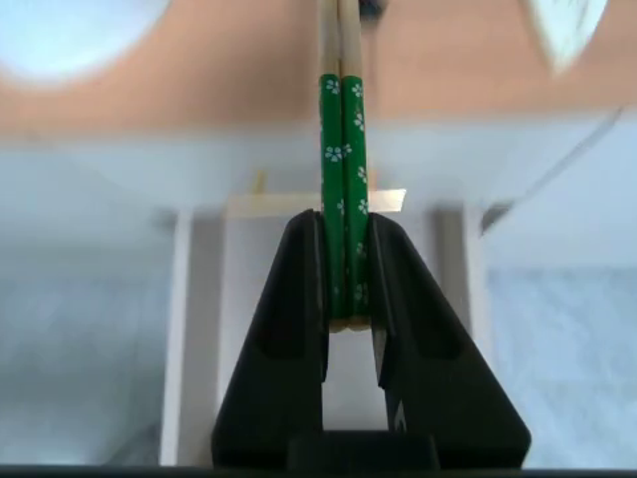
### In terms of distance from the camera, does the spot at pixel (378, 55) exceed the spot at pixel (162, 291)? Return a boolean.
false

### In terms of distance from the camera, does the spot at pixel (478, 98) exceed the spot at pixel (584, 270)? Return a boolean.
false

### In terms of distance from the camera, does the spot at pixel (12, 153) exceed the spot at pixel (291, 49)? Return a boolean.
true

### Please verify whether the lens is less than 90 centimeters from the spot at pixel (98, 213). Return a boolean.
true

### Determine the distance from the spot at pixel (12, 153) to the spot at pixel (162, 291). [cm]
77.7 centimeters

